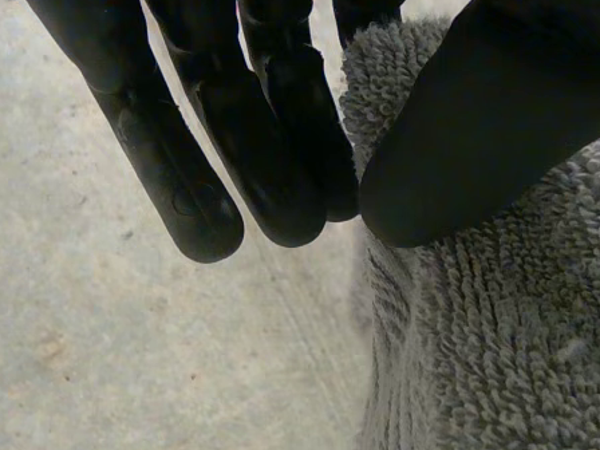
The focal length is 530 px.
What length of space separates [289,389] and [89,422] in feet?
0.683

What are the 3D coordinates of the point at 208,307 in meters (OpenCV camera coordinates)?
(-0.101, 0.092, 0.594)

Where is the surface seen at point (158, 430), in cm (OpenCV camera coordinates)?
(-14.7, 21.6, 55.5)

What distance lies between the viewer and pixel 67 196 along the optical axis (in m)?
0.593

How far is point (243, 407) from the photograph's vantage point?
576 millimetres

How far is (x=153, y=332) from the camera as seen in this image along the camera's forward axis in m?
0.577

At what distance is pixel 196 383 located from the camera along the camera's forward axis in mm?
573

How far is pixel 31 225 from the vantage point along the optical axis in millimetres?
580

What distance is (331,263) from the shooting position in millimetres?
634

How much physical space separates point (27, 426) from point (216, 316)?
209mm

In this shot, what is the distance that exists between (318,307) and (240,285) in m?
0.094

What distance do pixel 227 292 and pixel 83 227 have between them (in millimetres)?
167

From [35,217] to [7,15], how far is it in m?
0.234

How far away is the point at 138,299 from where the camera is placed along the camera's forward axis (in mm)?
582

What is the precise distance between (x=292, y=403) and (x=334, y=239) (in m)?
0.199

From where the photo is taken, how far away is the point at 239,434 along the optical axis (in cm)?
56.9

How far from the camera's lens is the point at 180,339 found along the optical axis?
0.580 meters

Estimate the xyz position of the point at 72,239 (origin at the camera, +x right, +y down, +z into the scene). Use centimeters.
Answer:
(-24.0, 1.6, 58.4)
